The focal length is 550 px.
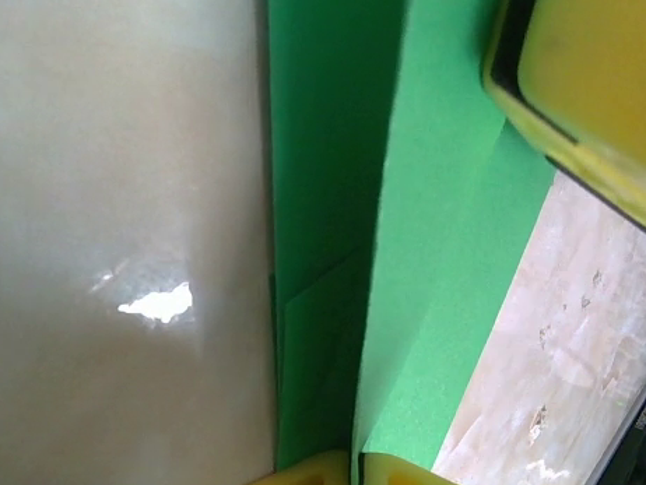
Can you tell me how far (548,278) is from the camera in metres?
0.153

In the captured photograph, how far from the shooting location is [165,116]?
5.5 cm

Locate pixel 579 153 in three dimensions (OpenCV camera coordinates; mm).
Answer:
(30, -10, 63)

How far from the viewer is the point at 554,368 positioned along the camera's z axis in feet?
0.591

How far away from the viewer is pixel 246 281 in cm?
6.8

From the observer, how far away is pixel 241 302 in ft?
0.224

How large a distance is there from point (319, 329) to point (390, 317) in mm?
13

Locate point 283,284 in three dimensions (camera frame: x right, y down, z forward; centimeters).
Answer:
(-0.5, 0.5, 7.1)

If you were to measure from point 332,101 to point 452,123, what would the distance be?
0.75 inches

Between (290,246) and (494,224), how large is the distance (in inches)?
2.23

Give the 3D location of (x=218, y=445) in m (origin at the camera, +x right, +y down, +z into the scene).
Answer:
(-0.014, 0.026, 0.071)

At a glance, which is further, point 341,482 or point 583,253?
point 583,253

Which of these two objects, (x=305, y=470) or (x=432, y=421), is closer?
(x=305, y=470)

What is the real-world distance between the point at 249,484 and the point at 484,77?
0.210 ft

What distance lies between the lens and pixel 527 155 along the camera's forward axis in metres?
0.112

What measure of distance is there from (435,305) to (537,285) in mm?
60

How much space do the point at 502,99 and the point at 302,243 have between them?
0.031 m

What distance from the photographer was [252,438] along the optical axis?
2.96 inches

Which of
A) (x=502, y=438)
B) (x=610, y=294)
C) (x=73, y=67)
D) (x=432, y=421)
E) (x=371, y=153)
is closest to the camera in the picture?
(x=73, y=67)

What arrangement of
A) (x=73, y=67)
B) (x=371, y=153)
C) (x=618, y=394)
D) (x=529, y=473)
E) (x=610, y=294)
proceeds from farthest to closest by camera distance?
(x=618, y=394) > (x=610, y=294) > (x=529, y=473) > (x=371, y=153) > (x=73, y=67)

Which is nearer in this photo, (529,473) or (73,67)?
(73,67)

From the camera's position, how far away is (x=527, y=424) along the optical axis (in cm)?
17.3

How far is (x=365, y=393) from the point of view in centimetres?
8.4
